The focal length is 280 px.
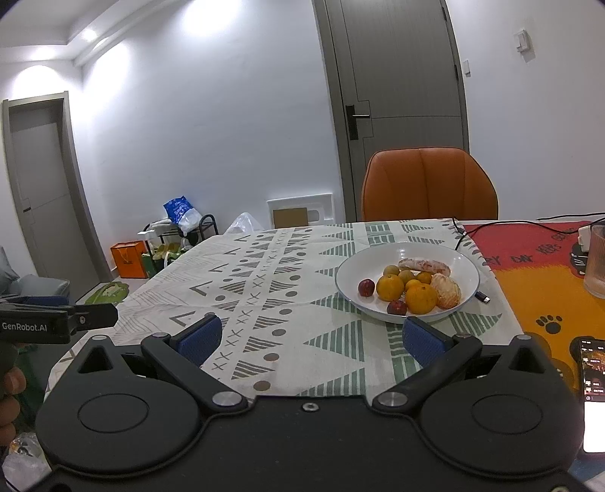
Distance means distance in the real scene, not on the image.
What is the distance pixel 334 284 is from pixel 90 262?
295.8 centimetres

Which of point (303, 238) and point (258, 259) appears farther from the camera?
point (303, 238)

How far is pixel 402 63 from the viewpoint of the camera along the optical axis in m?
1.465

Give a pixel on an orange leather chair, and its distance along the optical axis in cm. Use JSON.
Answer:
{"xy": [429, 186], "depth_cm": 89.4}

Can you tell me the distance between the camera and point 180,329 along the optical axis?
1.295 feet

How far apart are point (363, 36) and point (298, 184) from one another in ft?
3.749

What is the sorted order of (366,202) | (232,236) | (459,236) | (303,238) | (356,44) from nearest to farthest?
(459,236) < (303,238) < (232,236) < (366,202) < (356,44)

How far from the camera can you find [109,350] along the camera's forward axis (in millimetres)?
67

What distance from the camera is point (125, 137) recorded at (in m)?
1.972

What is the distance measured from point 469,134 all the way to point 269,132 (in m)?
1.363

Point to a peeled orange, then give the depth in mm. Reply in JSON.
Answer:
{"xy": [446, 290], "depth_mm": 335}

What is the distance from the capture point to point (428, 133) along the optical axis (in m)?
1.625

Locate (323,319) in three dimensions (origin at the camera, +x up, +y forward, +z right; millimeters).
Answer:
(-95, 376, 17)

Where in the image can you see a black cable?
[459,235]

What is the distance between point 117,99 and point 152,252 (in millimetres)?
1474

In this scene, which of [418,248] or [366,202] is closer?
[418,248]

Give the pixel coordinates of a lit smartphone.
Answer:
[594, 390]

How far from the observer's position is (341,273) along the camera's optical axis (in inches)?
16.50

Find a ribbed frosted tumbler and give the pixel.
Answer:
[598,261]

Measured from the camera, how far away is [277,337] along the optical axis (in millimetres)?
356

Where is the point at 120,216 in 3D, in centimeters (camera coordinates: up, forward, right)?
(33.1, 230.8, -187.1)

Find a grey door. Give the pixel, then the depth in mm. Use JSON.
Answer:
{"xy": [397, 95], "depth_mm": 1564}

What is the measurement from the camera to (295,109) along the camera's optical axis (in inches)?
67.62
